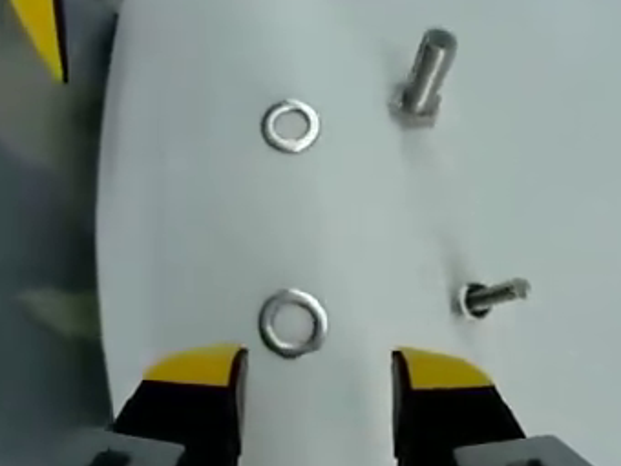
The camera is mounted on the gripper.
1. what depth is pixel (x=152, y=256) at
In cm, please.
I'd say 21.0 centimetres.
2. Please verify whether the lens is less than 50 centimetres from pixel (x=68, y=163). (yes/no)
yes
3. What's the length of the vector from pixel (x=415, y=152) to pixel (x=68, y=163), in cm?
Roughly 22.3 centimetres in a straight line.
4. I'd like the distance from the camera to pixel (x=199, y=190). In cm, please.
Roughly 22.0 centimetres from the viewpoint.
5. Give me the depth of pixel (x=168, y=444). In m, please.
I'd say 0.069 metres.
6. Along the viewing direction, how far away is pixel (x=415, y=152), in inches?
Depth: 8.9 inches.
